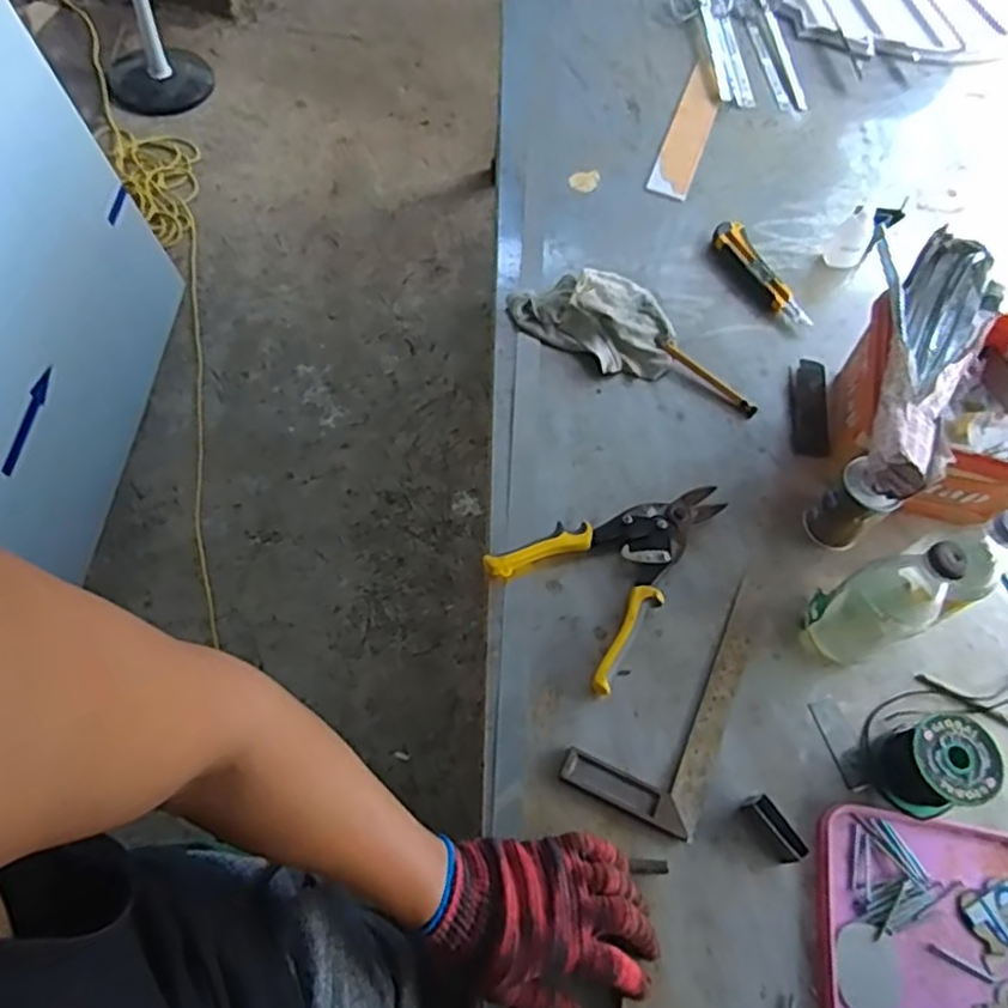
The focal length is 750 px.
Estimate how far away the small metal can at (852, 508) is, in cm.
70.5
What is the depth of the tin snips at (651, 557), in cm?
70.5
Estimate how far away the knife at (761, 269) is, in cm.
89.6
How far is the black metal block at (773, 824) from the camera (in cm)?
60.1
